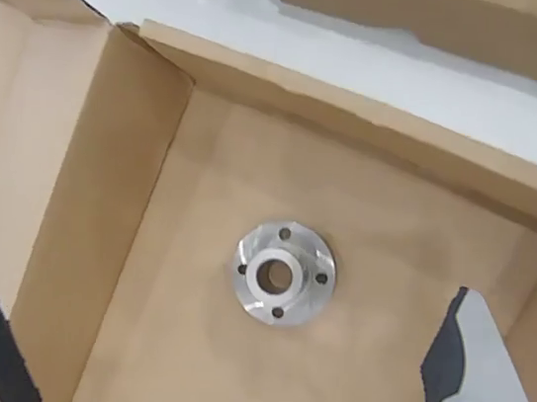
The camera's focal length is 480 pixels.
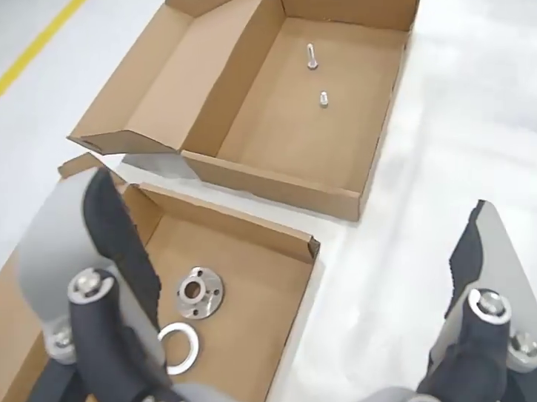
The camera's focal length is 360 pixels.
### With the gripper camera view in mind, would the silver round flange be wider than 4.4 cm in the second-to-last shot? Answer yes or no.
Yes

